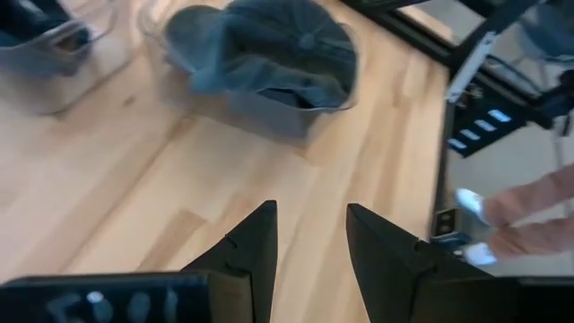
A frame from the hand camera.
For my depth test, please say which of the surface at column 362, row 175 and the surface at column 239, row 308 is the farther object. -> Ranking the surface at column 362, row 175 and the surface at column 239, row 308 by depth, the farther comes out as the surface at column 362, row 175.
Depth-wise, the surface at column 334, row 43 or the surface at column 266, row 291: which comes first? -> Between the surface at column 334, row 43 and the surface at column 266, row 291, the one that comes first in depth is the surface at column 266, row 291.
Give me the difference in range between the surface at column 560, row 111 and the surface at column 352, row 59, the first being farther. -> The depth gap between the surface at column 352, row 59 and the farther surface at column 560, row 111 is 11.8 inches.
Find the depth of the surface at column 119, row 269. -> Looking through the camera, the surface at column 119, row 269 is about 11.5 inches away.
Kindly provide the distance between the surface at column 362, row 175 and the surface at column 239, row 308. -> Measured in 3D, the distance from the surface at column 362, row 175 to the surface at column 239, row 308 is 16.7 inches.
